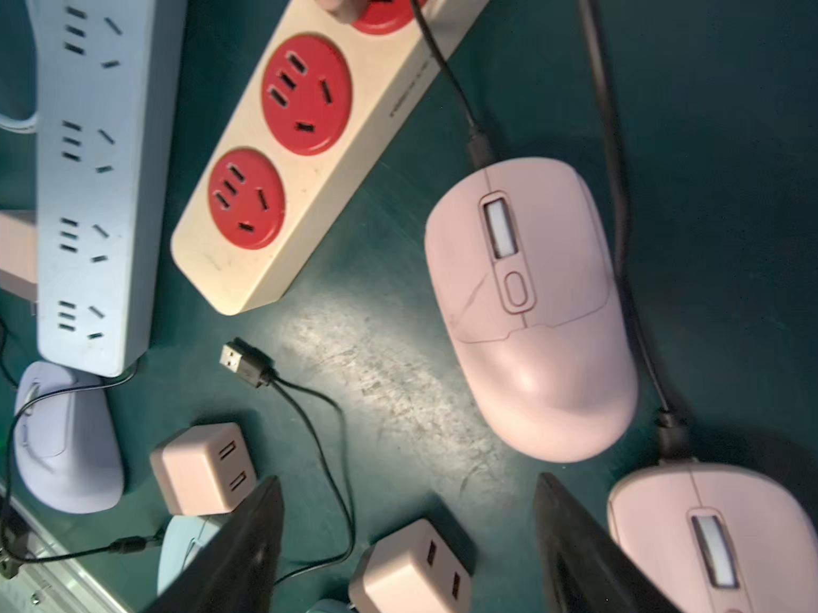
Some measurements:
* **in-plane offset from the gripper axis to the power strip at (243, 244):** 7.0 cm left, 4.2 cm up
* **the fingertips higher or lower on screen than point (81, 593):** higher
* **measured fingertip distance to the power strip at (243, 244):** 11.3 cm
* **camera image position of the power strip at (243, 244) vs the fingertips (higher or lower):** higher
